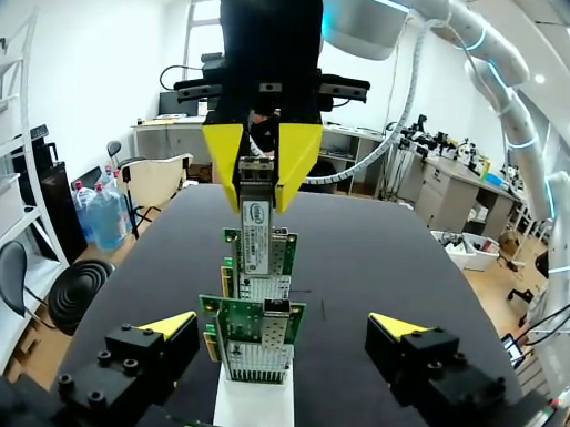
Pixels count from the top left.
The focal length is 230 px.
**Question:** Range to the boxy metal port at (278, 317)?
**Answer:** About 0.13m

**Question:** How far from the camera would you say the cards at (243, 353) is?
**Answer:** About 0.15m

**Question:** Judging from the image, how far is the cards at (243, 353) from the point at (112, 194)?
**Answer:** About 1.71m

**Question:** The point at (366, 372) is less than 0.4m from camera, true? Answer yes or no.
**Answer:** Yes

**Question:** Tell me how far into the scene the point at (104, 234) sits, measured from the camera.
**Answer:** About 1.35m

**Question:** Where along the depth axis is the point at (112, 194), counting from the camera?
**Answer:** About 1.34m

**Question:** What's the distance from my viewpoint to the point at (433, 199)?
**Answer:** About 1.72m

